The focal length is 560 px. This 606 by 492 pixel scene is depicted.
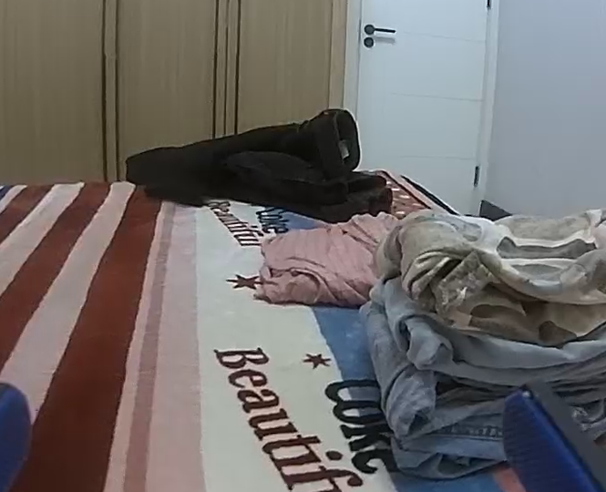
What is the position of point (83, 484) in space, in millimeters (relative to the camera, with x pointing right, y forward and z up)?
(-160, 366, -179)

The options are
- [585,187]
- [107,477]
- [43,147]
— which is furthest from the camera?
[585,187]

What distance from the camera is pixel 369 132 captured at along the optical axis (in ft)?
9.307

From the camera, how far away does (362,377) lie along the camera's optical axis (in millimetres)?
541

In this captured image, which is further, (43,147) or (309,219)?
(43,147)

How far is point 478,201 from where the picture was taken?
3.123m

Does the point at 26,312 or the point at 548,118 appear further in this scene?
the point at 548,118

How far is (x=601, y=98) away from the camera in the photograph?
6.756 feet

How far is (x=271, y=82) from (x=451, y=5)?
1.280 m

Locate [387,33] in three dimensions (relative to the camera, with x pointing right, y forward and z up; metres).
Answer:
(0.442, 2.683, 1.077)

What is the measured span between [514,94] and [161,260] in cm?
243.4

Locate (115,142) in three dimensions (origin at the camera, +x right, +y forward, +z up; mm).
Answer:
(-708, 2007, 390)

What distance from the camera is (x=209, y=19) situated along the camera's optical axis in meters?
1.950

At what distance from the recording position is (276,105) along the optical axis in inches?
83.47

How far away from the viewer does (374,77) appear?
2.745 m

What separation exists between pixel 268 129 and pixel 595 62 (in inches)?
66.11

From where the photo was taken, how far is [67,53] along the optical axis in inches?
72.99

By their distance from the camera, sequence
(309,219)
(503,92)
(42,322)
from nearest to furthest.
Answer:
(42,322) < (309,219) < (503,92)

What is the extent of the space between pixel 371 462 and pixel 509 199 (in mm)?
2671

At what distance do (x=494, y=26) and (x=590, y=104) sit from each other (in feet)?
2.920

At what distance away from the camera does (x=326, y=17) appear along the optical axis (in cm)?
205.4

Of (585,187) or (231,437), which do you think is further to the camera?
(585,187)

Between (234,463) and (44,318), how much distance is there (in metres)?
0.345
